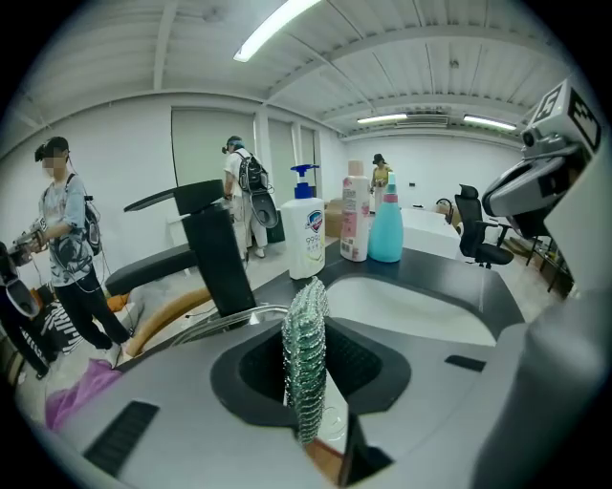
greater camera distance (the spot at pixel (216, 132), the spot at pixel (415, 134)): spot at pixel (415, 134)
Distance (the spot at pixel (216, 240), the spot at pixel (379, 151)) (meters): 5.00
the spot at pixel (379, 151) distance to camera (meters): 3.56
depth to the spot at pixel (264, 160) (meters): 2.56
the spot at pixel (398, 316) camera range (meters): 0.20
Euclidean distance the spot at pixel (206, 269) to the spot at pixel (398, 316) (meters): 0.28
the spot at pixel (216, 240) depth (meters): 0.13
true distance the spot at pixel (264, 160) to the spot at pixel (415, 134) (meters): 4.02
